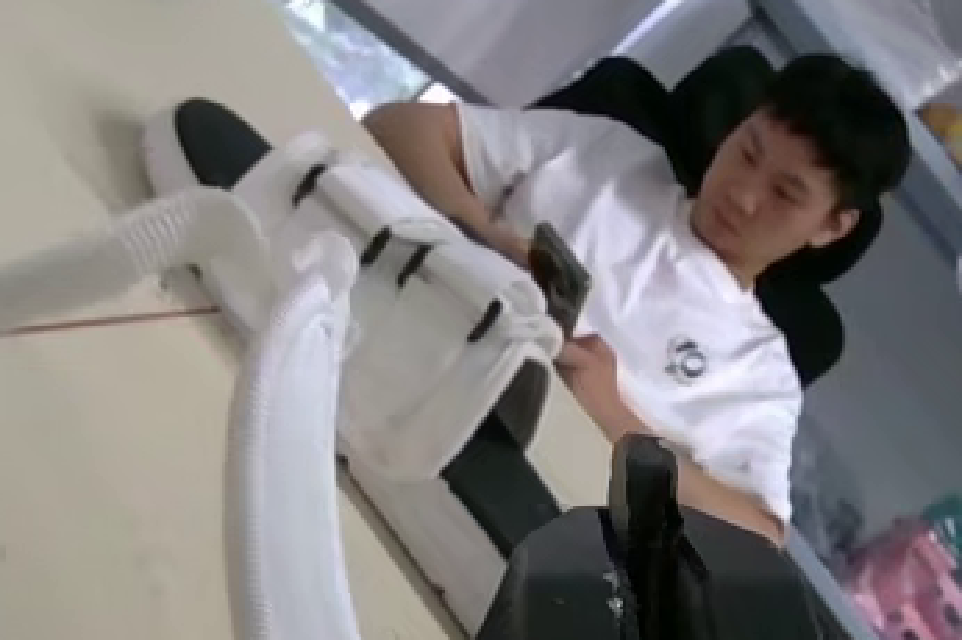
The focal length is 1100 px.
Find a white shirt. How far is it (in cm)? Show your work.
Pixel: (710, 377)
Opposite edges: (526, 112), (788, 479)
Size in the image = √((788 - 526)² + (479 - 112)²) = 451 px
Real size ≈ 50.4 cm
Distance from the camera = focal length × real size / size in the image = 1100 × 50.4 / 451 = 122.9 cm
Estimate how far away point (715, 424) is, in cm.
118.9
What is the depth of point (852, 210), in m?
1.185
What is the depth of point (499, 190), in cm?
117.5
